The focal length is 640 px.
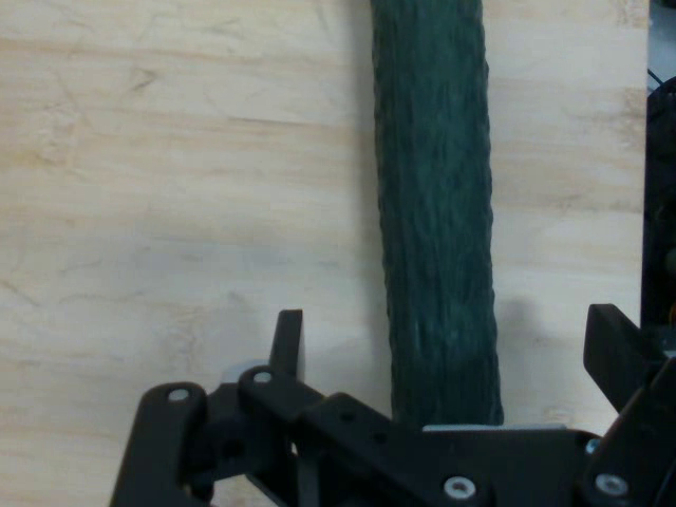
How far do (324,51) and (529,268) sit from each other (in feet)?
0.37

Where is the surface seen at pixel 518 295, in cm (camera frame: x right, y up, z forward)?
(6.5, -1.6, 23.3)

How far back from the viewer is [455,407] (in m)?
0.20

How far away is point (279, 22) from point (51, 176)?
105 millimetres

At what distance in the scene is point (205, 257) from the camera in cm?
23.6

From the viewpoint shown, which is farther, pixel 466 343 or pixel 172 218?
pixel 172 218

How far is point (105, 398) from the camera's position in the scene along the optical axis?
228 mm

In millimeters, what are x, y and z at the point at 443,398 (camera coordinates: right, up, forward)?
(32, -45, 199)

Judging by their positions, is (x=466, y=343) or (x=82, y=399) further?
(x=82, y=399)

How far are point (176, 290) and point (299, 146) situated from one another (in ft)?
0.23

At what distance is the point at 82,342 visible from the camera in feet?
0.76

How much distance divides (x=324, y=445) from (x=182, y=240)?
14.3 centimetres

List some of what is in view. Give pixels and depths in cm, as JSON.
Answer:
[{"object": "board", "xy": [158, 158], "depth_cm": 24.2}, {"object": "cucumber", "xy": [437, 210], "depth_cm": 20.6}]

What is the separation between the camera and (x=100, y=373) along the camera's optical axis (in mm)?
230

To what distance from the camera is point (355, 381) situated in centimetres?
22.8

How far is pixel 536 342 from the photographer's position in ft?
0.76

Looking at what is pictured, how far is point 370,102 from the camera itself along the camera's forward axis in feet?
0.81

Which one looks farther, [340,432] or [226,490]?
[226,490]
